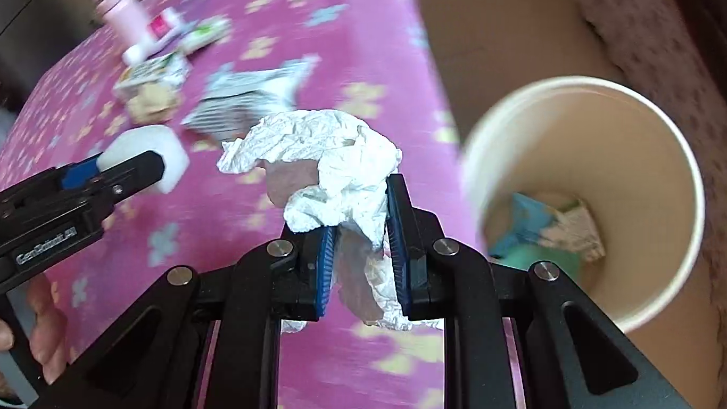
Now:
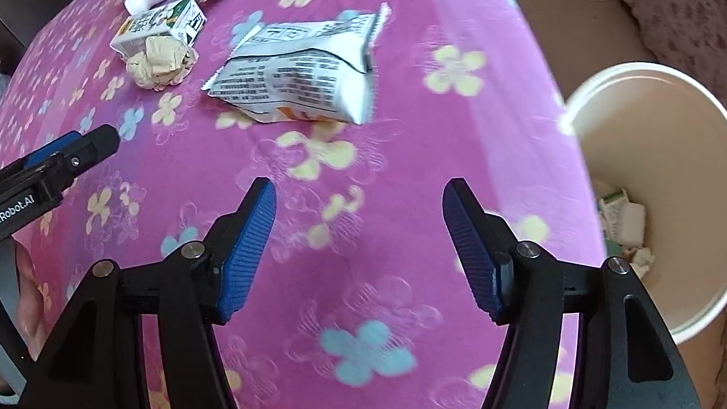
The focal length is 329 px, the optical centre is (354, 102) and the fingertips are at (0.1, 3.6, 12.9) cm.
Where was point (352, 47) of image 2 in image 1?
[285, 88]
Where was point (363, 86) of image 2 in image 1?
[289, 116]
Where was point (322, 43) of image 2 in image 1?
[264, 86]
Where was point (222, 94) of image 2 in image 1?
[196, 126]
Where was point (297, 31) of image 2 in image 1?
[251, 78]
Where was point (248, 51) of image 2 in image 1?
[215, 94]
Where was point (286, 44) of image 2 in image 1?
[241, 87]
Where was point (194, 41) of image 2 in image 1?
[180, 87]
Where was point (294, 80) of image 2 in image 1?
[243, 113]
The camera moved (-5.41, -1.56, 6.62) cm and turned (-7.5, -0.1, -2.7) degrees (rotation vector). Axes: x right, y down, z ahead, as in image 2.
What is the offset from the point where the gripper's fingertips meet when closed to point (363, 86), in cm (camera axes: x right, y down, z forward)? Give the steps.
Match in image 1: (289, 116)
Lens distortion: small
Corrected for the turn = (289, 116) rotated by (7.5, 0.1, 2.7) degrees = (290, 70)
Disparity in x = 290 - 363 = -73 px
Pixels from centre = 290 - 354 = -64 px
Depth = (focal length * move right - pixels from centre * move ahead) / disparity = (329 * (-5.41) - (-64) * 6.62) / (-73) = (-1779.89 - (-423.68)) / (-73) = -1356.21 / (-73) = 18.6 cm
Right of the camera = (x - centre x) * depth / focal length = (363 - 354) * 18.6 / 329 = 0.5 cm
Down from the camera = (y - centre y) * depth / focal length = (86 - 102) * 18.6 / 329 = -0.9 cm
From the fingertips = (right, down, depth) - fingertips = (0.5, -0.9, 18.6) - (0.1, 3.6, 12.9) = (0.4, -4.5, 5.7) cm
Between the fingers? no
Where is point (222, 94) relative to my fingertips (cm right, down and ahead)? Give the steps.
Match in image 1: (196, 126)
Lens distortion: too large to triangulate
Estimated depth ≈ 21.4 cm
Right of the camera ≈ -9.1 cm
Down from the camera ≈ -0.5 cm
From the fingertips = (right, down, depth) - fingertips = (-9.1, -0.5, 21.4) - (0.1, 3.6, 12.9) = (-9.2, -4.1, 8.5) cm
Between the fingers? no
